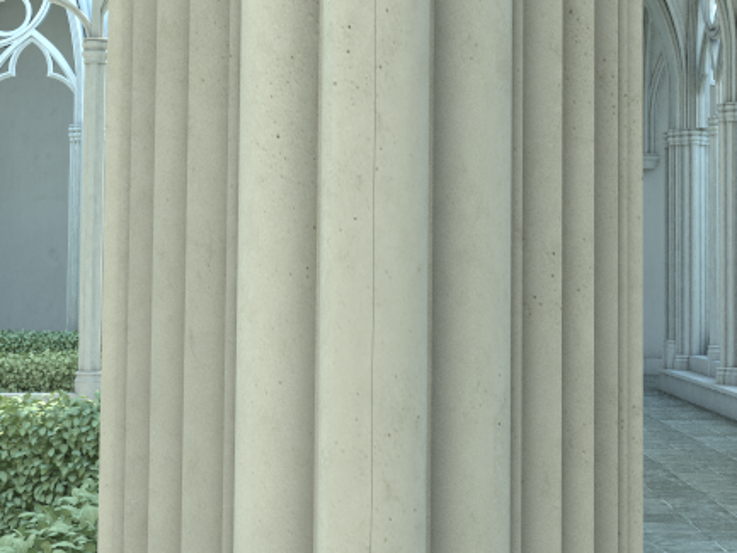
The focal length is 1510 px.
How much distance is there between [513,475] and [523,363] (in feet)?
0.46

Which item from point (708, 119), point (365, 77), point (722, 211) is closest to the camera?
point (365, 77)

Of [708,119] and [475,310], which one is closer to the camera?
[475,310]

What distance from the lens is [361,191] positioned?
1.69 m

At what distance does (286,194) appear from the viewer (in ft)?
5.84

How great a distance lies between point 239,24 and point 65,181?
26511 mm

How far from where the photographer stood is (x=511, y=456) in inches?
72.7

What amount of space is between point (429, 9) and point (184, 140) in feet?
1.22

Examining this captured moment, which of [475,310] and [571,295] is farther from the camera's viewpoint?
[571,295]

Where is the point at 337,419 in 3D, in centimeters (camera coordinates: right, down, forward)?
(-3, 16, 170)

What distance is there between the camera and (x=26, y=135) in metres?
27.8

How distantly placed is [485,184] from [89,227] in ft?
44.5

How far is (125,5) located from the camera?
77.7 inches

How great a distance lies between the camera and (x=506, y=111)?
5.95 feet

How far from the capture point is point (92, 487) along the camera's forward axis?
19.3 ft

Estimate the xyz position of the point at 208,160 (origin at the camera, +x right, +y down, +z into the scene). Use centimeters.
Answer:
(-20, -14, 188)

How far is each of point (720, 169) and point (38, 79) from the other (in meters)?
13.6

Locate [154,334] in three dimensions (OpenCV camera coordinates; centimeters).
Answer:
(-26, 7, 192)

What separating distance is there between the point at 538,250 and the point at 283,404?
0.37 meters

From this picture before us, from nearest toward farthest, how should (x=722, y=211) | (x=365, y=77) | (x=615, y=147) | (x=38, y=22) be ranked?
1. (x=365, y=77)
2. (x=615, y=147)
3. (x=722, y=211)
4. (x=38, y=22)

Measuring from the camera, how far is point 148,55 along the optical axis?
6.43 feet

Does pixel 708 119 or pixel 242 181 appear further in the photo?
pixel 708 119

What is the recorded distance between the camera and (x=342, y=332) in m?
1.70
